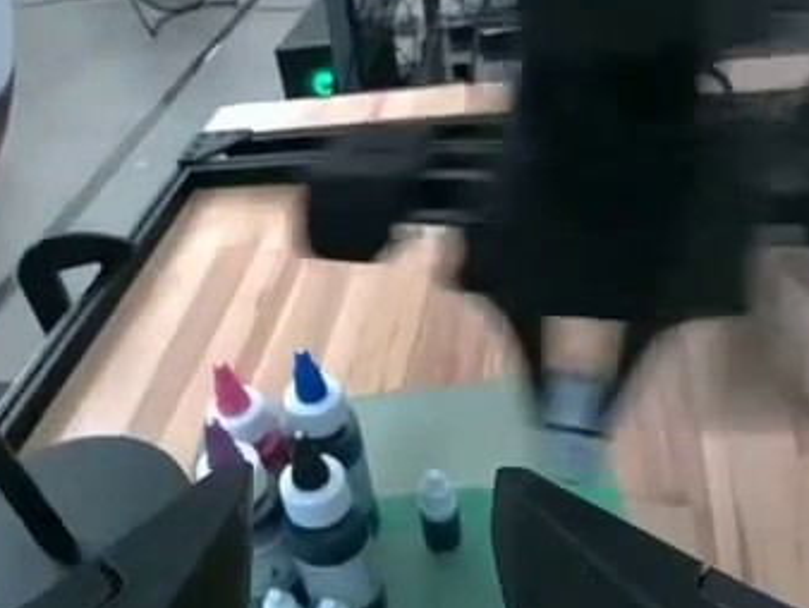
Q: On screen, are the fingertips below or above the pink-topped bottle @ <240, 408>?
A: The fingertips appear below the pink-topped bottle @ <240, 408> in the photo.
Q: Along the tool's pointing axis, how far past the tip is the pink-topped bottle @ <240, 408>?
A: 222mm along the approach axis.
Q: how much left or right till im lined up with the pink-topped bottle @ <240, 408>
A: Around 44mm to the left.
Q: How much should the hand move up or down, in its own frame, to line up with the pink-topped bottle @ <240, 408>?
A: Shift 77mm down.
